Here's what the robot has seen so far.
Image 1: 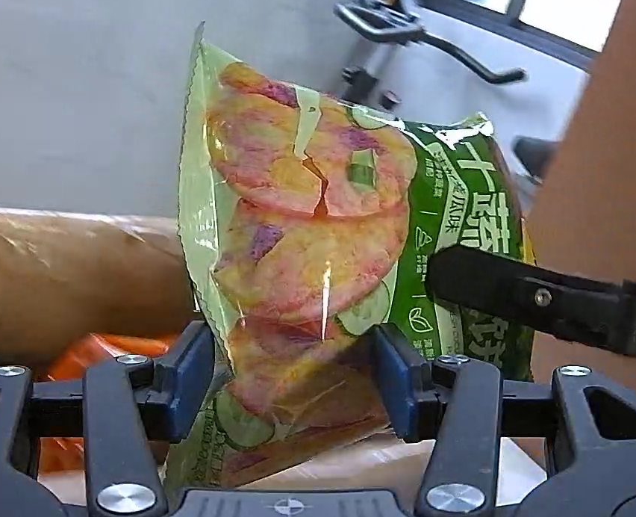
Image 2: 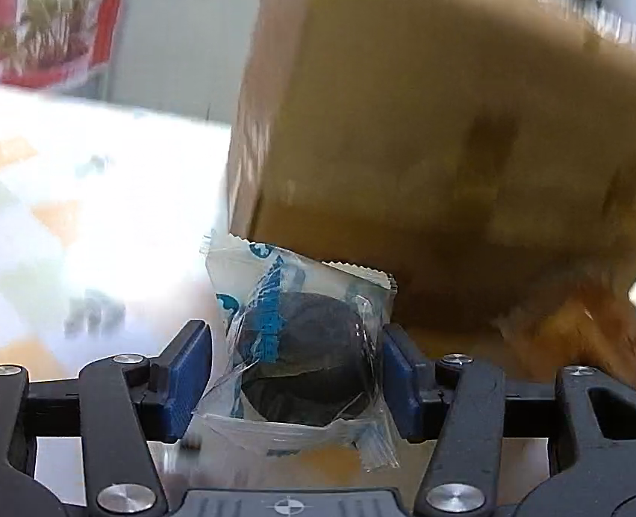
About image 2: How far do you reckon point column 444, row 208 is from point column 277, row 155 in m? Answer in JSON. {"result_m": 0.10}
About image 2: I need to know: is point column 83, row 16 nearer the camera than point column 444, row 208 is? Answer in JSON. {"result": false}
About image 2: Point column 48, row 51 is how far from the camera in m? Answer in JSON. {"result_m": 1.09}
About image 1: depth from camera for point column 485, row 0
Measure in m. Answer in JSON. {"result_m": 1.63}
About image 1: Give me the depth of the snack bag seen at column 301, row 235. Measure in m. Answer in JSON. {"result_m": 0.14}
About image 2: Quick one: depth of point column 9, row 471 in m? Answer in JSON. {"result_m": 0.06}
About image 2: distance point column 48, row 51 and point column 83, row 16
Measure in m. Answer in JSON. {"result_m": 0.13}
